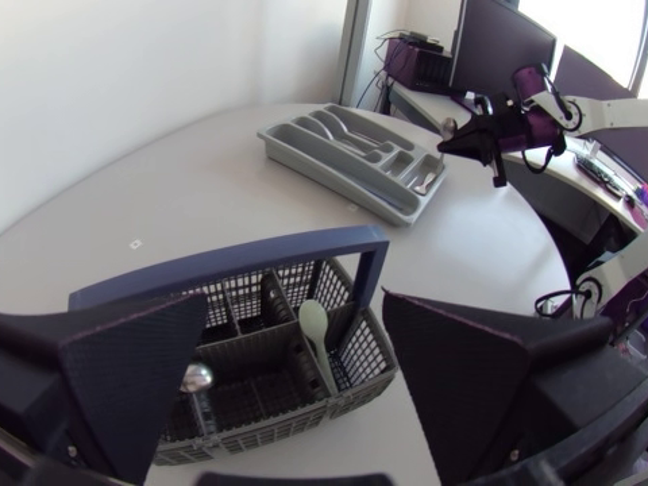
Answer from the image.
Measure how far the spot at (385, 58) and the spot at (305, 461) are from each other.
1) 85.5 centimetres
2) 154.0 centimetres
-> 2
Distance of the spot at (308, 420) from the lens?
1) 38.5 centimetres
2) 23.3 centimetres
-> 2
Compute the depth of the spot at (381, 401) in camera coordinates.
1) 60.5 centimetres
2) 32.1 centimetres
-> 2
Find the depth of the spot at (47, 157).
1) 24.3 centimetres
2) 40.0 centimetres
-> 2
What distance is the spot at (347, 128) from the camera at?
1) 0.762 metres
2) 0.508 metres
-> 1
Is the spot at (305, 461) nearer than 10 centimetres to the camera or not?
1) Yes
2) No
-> 2
